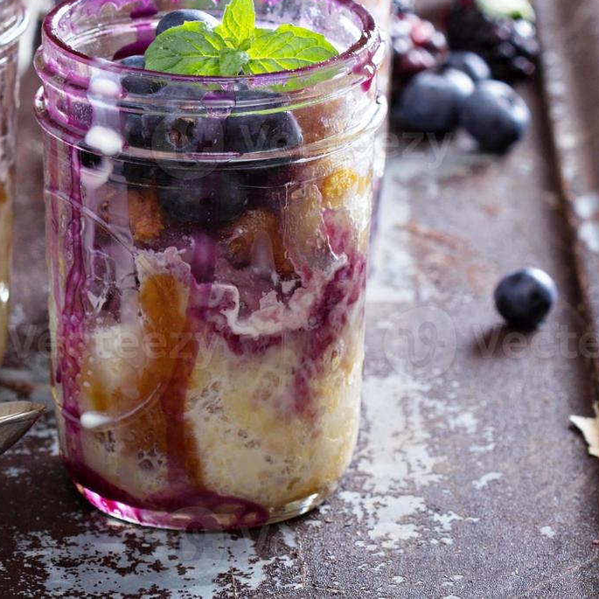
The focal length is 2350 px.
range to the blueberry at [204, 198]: 442 mm
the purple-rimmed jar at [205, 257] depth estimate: 447 mm
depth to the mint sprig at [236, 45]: 454 mm
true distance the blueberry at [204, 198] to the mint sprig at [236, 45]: 33 mm
